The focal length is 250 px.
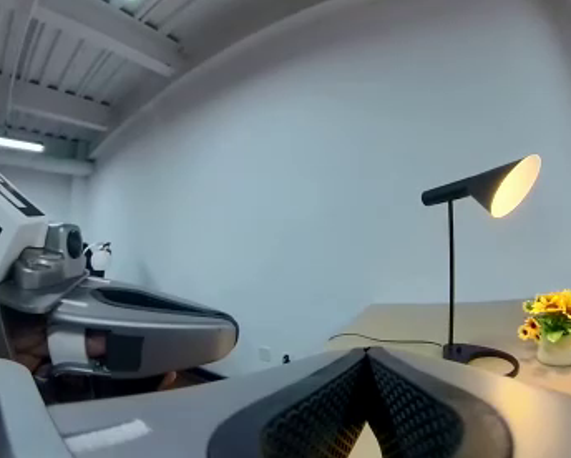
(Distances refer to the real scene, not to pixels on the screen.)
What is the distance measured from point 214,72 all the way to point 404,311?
2.23 m

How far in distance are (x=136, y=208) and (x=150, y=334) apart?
301.4 cm

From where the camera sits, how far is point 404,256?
1.06 m

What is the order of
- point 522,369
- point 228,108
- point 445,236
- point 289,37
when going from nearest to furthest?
point 522,369, point 445,236, point 289,37, point 228,108

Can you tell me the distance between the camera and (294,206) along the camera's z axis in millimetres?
1433

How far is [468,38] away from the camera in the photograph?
842mm

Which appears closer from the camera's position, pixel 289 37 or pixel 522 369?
pixel 522 369

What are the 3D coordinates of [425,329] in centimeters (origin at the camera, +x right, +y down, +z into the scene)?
(44.6, 34.3, 70.4)

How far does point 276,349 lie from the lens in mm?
1522

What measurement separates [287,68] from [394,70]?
2.343 feet

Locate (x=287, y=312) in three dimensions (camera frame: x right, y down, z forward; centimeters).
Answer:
(0.1, 49.1, 146.3)

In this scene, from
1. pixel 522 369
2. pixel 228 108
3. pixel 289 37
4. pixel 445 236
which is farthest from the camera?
pixel 228 108

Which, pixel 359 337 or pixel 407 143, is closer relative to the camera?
pixel 359 337

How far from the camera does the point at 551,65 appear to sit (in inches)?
23.55

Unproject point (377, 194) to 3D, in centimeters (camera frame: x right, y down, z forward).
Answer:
(43.7, -16.8, 114.2)

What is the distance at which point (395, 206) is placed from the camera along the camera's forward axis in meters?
1.09

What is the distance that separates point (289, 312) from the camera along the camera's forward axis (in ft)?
4.77

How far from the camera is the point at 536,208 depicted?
692mm

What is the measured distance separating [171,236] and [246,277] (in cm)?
95.8

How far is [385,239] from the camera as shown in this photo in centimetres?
111.4

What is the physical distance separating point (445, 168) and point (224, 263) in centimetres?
149.9

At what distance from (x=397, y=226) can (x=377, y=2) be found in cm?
137.7

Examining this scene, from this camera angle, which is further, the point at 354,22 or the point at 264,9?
the point at 264,9
